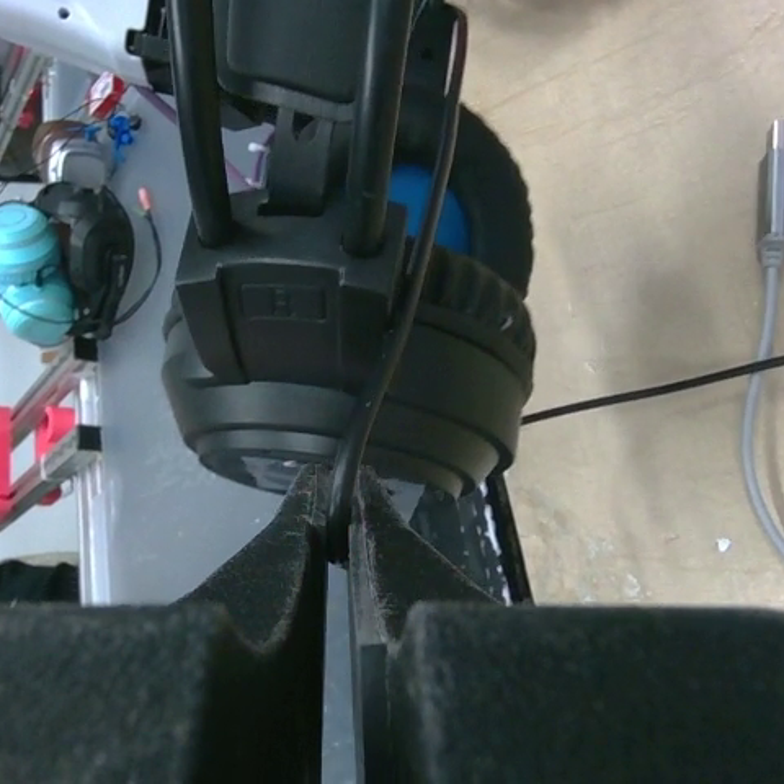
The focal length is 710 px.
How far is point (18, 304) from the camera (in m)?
0.722
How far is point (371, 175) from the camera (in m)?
0.131
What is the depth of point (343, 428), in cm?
16.8
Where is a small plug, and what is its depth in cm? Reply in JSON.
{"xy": [773, 229], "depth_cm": 26.9}
